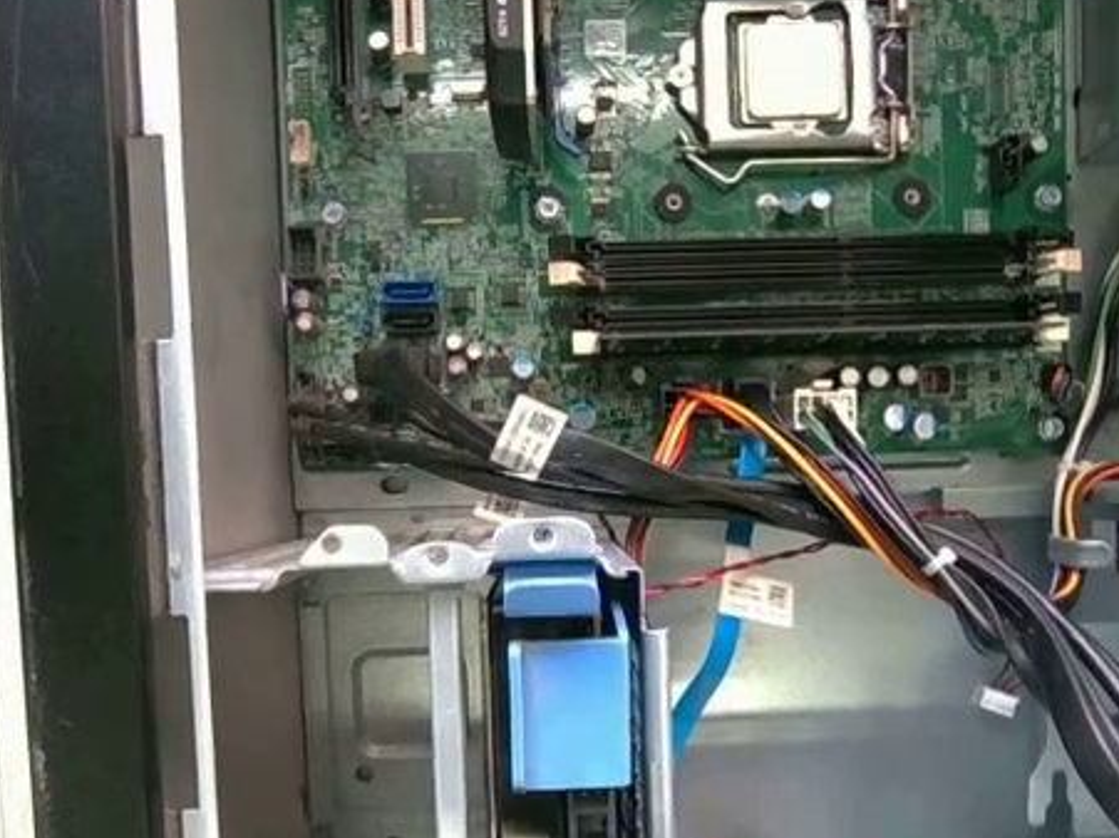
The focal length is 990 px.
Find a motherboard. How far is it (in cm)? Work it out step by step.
Position in the image: (611, 167)
Endpoints: (286, 190), (1065, 190)
Apparent size = 1065 − 286 = 779 px
Real size ≈ 24.3 cm
Distance = focal length × real size ÷ apparent size = 990 × 24.3 ÷ 779 = 30.9 cm
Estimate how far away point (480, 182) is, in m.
0.303
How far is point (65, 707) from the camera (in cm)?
15.2
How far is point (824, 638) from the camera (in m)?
0.333
